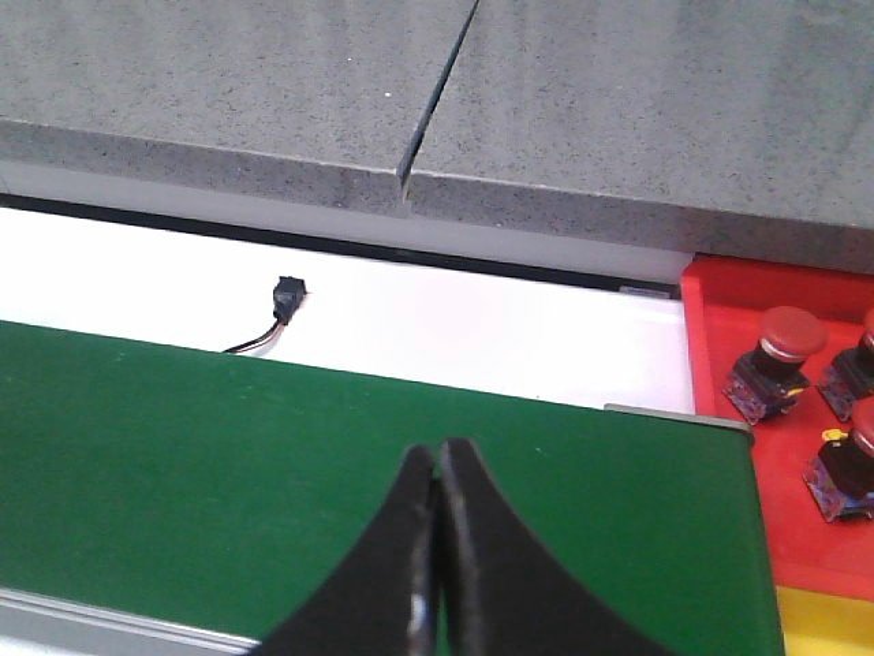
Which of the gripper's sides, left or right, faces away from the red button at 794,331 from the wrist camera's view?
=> Left.
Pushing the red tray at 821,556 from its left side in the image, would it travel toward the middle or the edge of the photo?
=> The edge.
